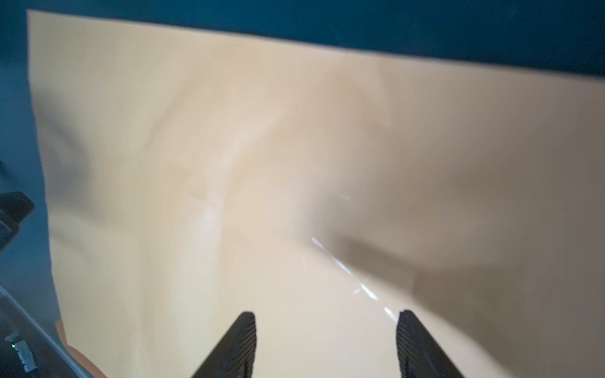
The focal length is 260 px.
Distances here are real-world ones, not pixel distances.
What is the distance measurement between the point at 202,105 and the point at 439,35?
0.11m

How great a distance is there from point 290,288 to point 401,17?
120mm

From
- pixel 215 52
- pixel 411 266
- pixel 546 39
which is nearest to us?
pixel 546 39

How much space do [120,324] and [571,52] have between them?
0.32m

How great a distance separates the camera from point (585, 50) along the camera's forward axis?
64 millimetres

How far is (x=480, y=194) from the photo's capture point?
3.34 inches

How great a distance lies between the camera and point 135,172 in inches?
6.95

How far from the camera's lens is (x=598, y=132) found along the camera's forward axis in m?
0.07

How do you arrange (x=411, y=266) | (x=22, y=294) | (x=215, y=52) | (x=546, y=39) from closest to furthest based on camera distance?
1. (x=546, y=39)
2. (x=411, y=266)
3. (x=215, y=52)
4. (x=22, y=294)

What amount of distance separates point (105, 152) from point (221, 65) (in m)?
0.12

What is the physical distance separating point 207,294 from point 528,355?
6.08 inches

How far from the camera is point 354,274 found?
0.381ft

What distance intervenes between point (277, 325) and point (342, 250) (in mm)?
61

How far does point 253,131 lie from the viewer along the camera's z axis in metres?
0.12

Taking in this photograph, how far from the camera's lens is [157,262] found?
0.609ft

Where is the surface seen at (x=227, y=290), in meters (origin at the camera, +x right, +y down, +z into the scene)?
(-0.041, 0.053, 0.156)

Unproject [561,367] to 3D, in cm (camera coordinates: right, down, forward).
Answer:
(8.5, 5.5, 8.3)

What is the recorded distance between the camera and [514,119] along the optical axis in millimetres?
76

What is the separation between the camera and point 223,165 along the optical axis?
0.14 meters

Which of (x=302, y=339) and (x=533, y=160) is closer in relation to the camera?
(x=533, y=160)

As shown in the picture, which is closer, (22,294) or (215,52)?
(215,52)

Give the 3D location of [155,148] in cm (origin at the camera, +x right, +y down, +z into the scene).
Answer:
(-8.5, -2.3, 16.0)
